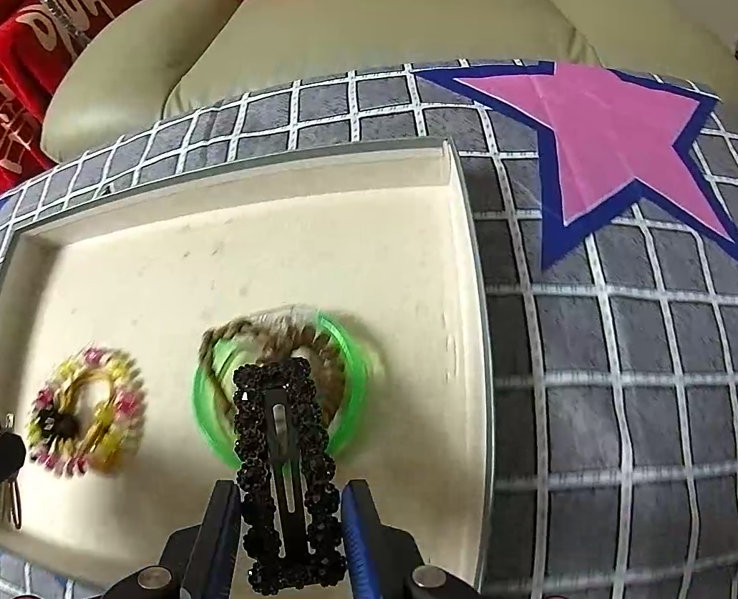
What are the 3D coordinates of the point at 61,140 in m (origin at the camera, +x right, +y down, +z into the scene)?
(-0.416, -0.254, 0.491)

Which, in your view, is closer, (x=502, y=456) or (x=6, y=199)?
(x=502, y=456)

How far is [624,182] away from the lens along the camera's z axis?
0.717 ft

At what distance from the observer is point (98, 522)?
172 mm

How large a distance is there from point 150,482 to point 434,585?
166 millimetres

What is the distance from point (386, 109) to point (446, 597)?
10.25 inches

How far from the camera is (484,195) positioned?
223 mm

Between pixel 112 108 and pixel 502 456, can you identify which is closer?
pixel 502 456

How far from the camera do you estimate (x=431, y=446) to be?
172mm

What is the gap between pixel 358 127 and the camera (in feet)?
0.84

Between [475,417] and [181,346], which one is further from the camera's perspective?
[181,346]

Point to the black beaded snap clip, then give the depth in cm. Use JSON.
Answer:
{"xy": [290, 469], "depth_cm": 11.3}

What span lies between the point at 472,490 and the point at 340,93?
0.814 ft

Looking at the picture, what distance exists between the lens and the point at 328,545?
10.1 cm

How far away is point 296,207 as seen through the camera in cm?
23.3

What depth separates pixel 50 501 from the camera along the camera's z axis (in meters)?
0.18

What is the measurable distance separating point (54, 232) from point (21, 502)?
183mm

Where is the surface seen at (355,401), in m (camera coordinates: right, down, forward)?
(-0.005, 0.040, 0.171)
